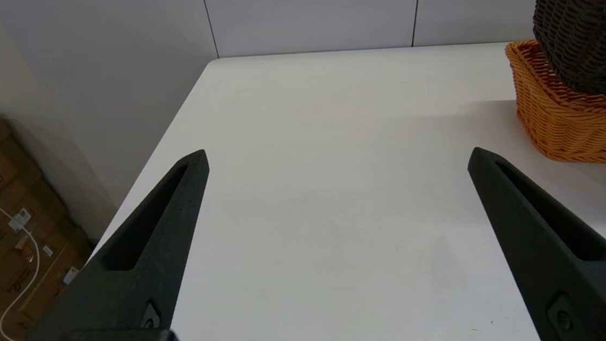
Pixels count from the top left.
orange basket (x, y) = (577,121)
